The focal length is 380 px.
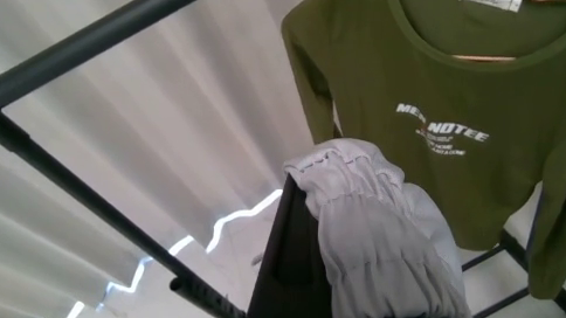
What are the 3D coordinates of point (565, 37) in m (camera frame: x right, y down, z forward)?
(0.260, -0.112, 0.350)

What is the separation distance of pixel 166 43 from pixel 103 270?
958mm

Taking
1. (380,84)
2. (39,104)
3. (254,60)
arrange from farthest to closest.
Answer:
(254,60), (39,104), (380,84)

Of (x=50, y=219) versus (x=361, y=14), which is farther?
(x=50, y=219)

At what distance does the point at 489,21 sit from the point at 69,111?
1.039 m

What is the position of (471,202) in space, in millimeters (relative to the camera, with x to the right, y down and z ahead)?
(322, 75, 639)

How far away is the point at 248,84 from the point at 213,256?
72.0 cm

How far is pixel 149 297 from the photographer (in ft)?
4.943

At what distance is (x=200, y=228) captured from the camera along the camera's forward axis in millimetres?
1543

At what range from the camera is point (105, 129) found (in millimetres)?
1136

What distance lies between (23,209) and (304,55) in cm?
111.6

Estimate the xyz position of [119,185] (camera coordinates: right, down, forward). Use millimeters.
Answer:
(-544, 89, 1272)

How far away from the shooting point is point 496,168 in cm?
54.4

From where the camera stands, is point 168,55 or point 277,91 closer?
point 168,55

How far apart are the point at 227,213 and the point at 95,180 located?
21.38 inches

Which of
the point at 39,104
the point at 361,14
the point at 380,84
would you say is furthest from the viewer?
the point at 39,104

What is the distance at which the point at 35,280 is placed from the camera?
1.385 m

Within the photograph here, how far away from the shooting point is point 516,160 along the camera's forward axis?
0.509 metres

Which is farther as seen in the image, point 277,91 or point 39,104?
point 277,91

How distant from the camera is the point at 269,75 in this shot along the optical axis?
1.224 m

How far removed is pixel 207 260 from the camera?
1.520 metres

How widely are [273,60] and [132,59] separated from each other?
1.326 ft

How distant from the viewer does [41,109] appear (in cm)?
101.9
